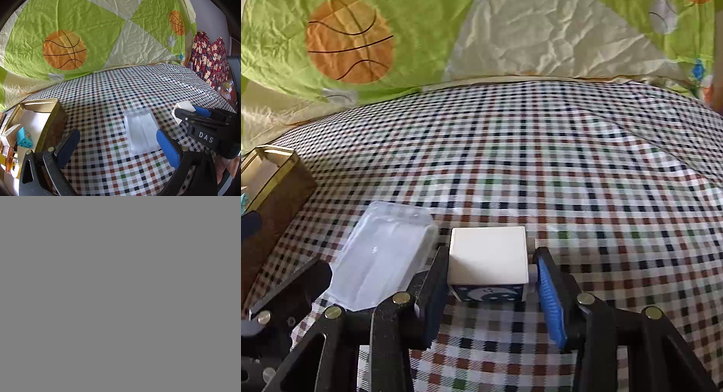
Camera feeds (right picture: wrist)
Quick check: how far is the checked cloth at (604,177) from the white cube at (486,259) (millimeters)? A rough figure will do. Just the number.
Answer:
132
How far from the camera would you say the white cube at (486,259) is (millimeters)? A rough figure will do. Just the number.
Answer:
107
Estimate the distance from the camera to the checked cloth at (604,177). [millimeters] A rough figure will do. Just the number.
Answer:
180
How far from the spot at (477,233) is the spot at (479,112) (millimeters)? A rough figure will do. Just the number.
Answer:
198
